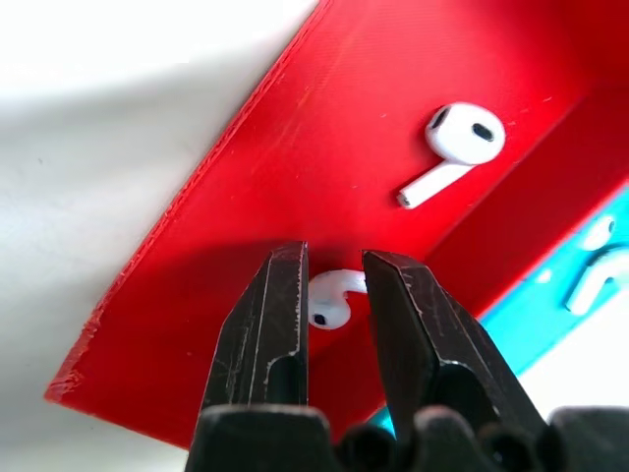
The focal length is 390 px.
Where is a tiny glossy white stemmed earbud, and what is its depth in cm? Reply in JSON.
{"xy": [328, 309], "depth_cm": 10.9}
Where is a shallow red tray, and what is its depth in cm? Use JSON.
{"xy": [311, 162], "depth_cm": 10.0}
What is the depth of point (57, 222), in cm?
9.7
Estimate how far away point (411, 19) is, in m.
0.090
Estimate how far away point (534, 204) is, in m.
0.101
